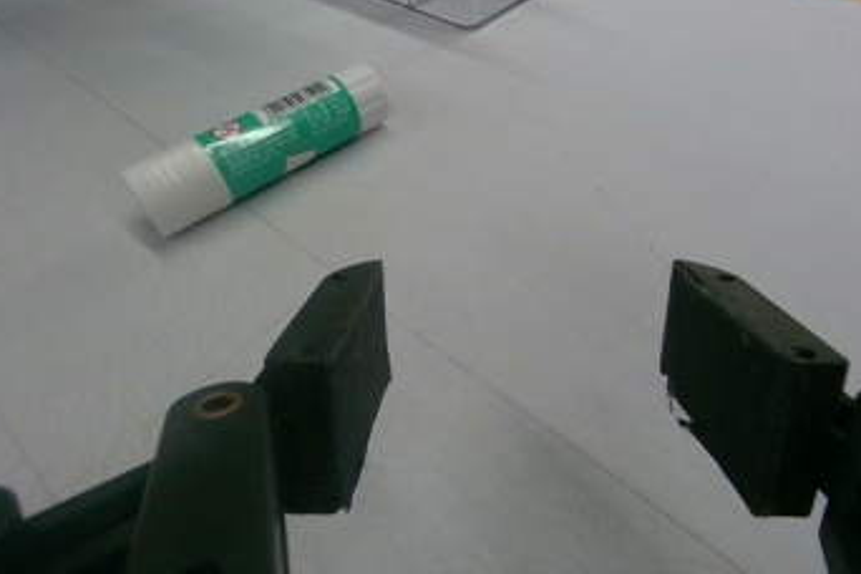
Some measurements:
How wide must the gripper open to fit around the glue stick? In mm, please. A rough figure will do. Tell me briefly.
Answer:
24 millimetres or so.
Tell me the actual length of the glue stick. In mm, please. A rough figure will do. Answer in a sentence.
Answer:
It's about 94 millimetres long.
